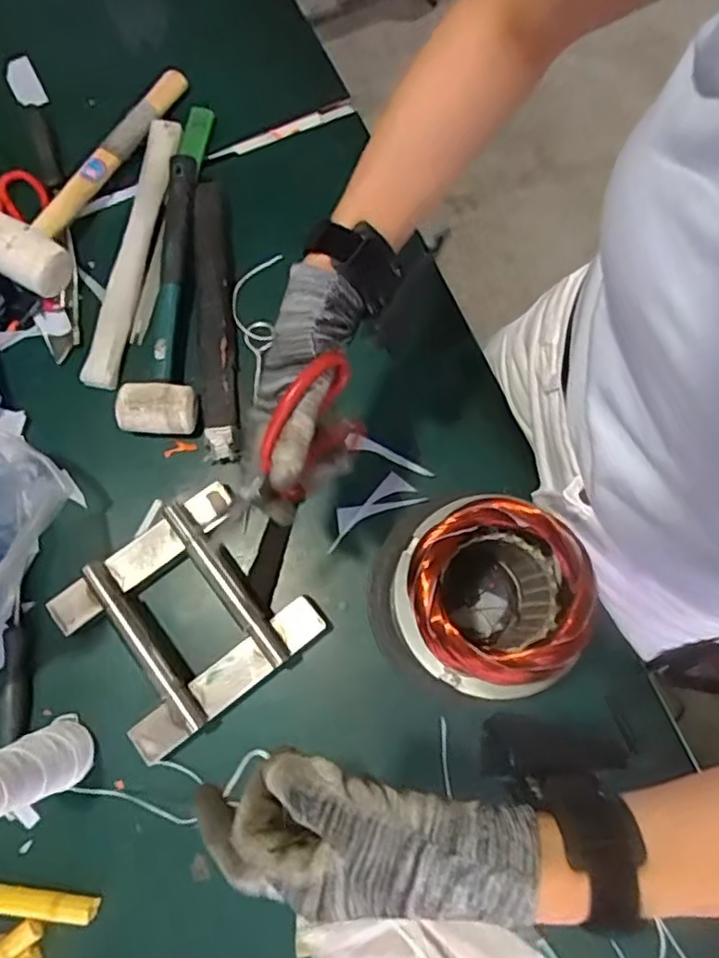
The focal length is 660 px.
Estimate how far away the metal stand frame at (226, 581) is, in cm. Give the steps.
Opposite edges: (127, 735), (310, 598)
Physical size ~ 21.2 cm
Size in the image = sqrt((310 - 127)**2 + (735 - 598)**2) = 229 px
Depth = focal length * physical size / size in the image = 660 * 21.2 / 229 = 61.1 cm
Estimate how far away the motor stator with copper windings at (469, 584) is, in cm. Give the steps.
Opposite edges: (368, 597), (597, 597)
Physical size ~ 18.9 cm
Size in the image = 597 - 368 = 229 px
Depth = focal length * physical size / size in the image = 660 * 18.9 / 229 = 54.5 cm
